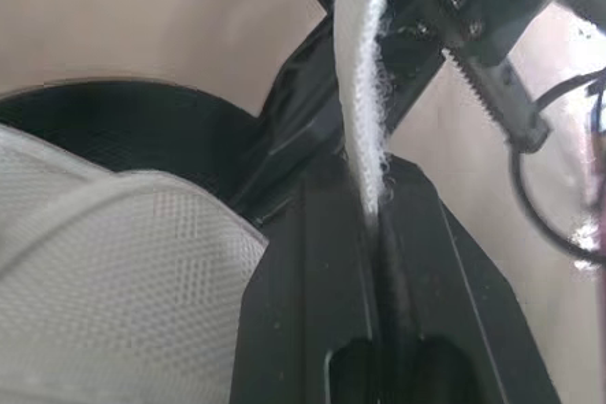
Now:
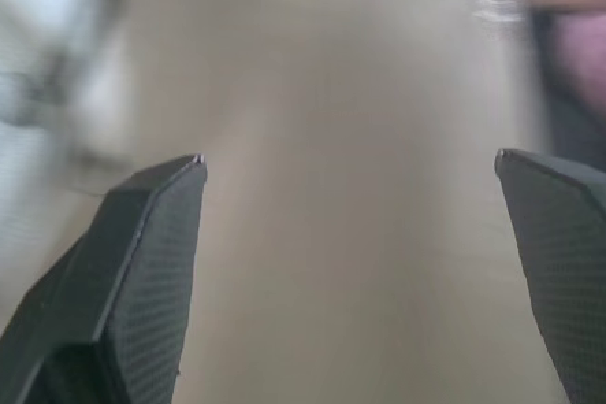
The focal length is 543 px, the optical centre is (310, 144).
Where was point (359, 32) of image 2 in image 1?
[493, 247]
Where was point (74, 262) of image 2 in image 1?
on the gripper
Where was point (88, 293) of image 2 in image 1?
on the gripper
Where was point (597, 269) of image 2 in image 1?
on the gripper
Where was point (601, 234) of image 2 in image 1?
on the gripper
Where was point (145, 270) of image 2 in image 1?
on the gripper
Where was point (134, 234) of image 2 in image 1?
on the gripper
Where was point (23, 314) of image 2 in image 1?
on the gripper
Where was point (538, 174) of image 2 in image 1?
on the gripper
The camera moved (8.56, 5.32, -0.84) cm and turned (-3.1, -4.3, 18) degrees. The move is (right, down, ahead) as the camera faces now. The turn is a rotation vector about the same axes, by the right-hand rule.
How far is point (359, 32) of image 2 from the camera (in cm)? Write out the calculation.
Same point in image 1: (493, 247)
Lens distortion: small
Corrected for the turn = (493, 247) rotated by (3.1, 4.3, -18) degrees = (557, 151)
Disparity in x = 557 − 359 = 198 px
Pixels from centre = 557 − 310 = 247 px
Depth = (focal length × move right − pixels from centre × move ahead) / disparity = (543 × 8.56 − 247 × (-0.84)) / 198 = (4648.08 − (-207.48)) / 198 = 4855.56 / 198 = 24.5 cm
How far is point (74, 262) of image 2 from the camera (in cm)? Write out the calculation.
Same point in image 1: it moves with the camera, so can't triangulate
Depth by eye ≈ 6.5 cm
